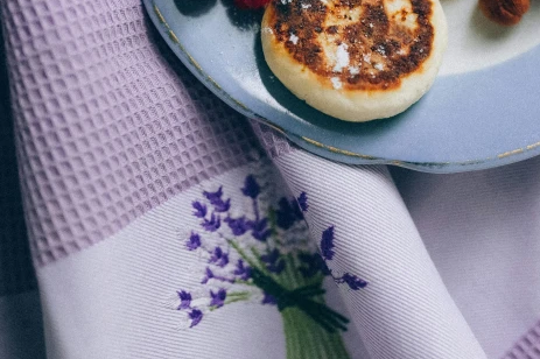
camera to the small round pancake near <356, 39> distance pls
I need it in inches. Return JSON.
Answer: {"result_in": 12.0}
